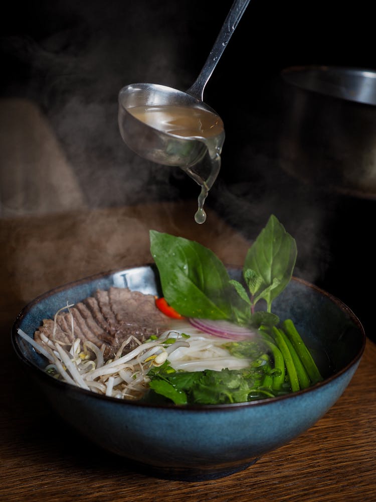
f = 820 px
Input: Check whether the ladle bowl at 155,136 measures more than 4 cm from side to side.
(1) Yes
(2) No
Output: (1) Yes
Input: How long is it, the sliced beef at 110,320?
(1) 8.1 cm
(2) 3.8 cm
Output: (1) 8.1 cm
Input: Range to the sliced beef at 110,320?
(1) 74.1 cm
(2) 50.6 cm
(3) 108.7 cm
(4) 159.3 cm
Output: (2) 50.6 cm
